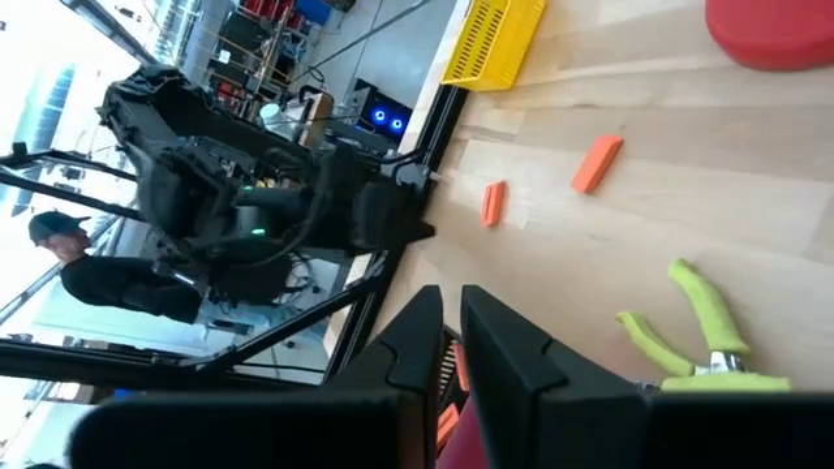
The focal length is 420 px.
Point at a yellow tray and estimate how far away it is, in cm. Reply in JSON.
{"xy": [502, 21], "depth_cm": 52.8}
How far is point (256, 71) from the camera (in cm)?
518.5
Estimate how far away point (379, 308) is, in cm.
70.2
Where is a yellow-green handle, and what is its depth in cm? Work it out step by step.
Pixel: (725, 340)
Edge pixels: (680, 259), (731, 352)
Size in pixels = √((731 - 680)² + (352 - 259)²) = 106 px
True size ≈ 6.9 cm
Depth = focal length × true size / size in pixels = 420 × 6.9 / 106 = 27.3 cm
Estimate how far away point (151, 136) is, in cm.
40.6
